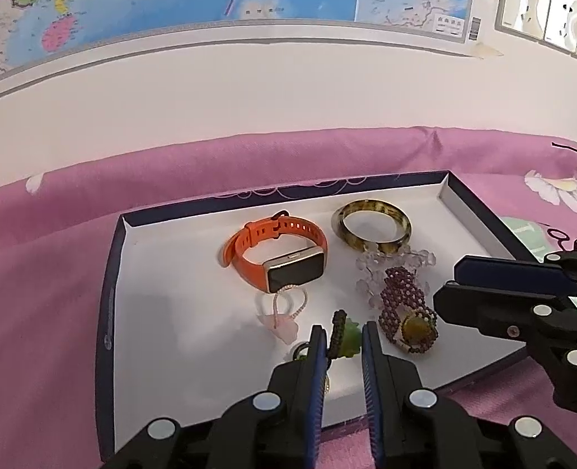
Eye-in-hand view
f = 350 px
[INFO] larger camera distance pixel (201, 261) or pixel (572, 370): pixel (201, 261)
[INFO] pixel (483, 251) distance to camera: 25.9 centimetres
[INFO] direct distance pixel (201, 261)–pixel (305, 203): 9.7 centimetres
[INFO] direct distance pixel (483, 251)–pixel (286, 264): 17.2 centimetres
